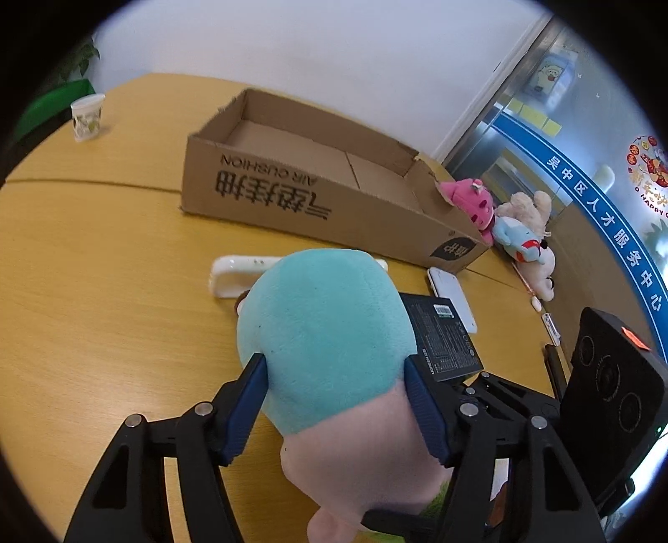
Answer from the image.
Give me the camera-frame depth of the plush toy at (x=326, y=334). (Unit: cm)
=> 10.6
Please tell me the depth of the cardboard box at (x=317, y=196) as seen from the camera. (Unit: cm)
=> 25.4
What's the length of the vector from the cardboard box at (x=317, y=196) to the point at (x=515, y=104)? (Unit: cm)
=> 121.2
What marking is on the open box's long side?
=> Upside-down black printed text
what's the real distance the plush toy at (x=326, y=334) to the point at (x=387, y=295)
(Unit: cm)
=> 3.5
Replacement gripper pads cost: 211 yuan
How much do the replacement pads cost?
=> The replacement gripper pads cost 211 yuan.
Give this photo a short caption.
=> A robotic gripper grasps a soft toy at a wooden table.
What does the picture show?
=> A black two-fingered gripper holds a teal and pink plush toy over a wooden table, with an open cardboard box and other soft toys behind it.
